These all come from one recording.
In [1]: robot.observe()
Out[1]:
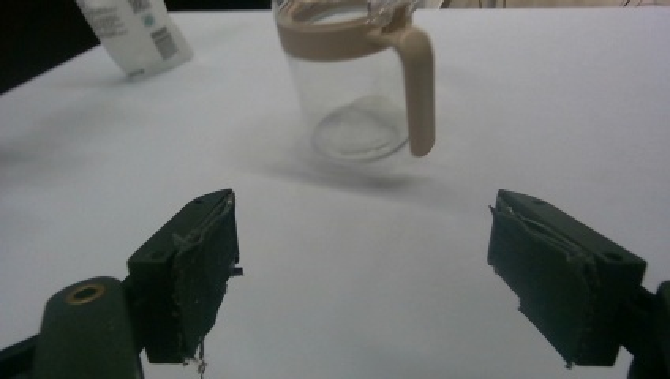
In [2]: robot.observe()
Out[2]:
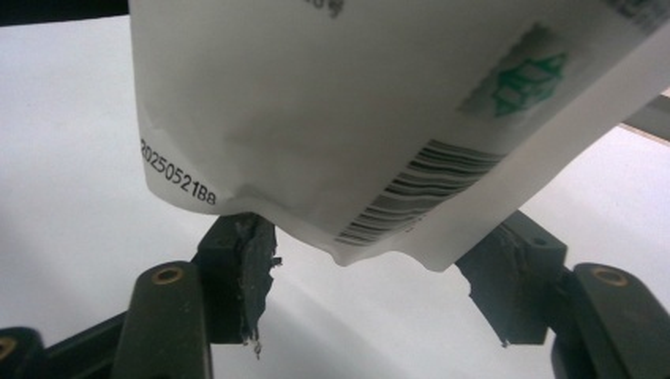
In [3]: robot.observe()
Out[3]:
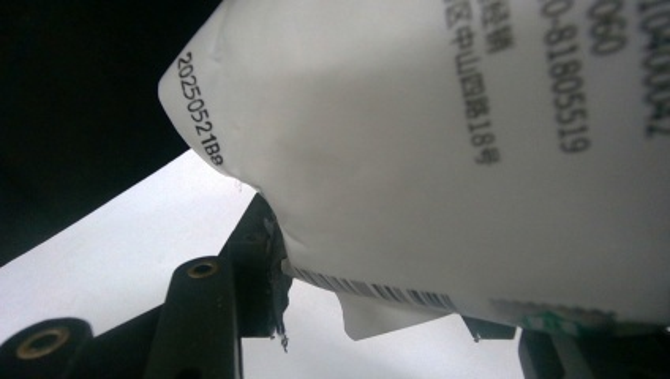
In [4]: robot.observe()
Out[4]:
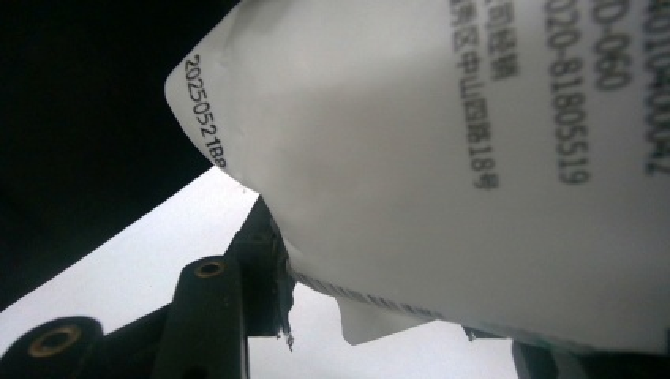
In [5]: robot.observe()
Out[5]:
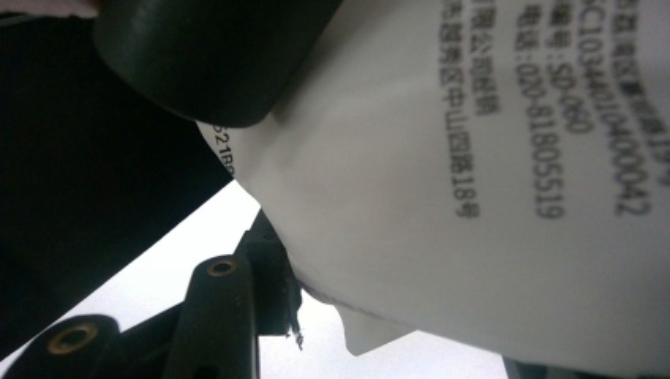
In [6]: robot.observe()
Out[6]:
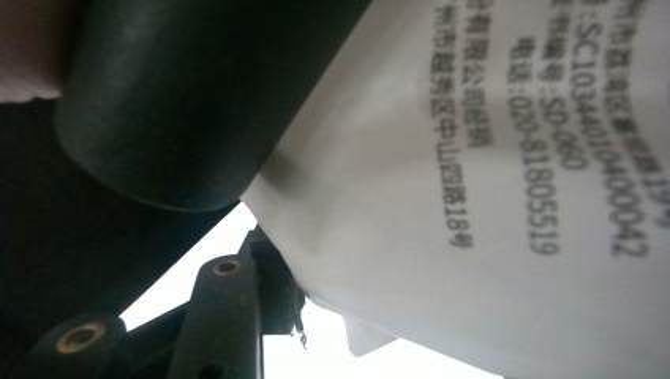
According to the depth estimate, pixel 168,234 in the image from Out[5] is 38.9 cm from the camera.
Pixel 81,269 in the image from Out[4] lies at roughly 31.7 cm from the camera.
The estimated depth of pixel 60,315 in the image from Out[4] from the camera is 27.1 cm.
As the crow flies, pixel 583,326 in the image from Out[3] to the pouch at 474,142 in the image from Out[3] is 3.4 cm.
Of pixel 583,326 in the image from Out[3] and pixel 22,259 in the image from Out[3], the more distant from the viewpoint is pixel 22,259 in the image from Out[3].
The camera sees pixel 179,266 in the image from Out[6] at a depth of 38.9 cm.
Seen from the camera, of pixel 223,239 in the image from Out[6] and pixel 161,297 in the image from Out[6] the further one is pixel 223,239 in the image from Out[6].
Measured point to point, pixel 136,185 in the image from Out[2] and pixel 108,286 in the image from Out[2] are 5.9 cm apart.
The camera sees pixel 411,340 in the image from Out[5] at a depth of 19.6 cm.
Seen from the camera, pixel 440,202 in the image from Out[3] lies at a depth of 5.7 cm.
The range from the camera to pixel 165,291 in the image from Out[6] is 35.7 cm.
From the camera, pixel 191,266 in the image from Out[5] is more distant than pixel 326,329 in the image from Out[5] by 10.3 cm.
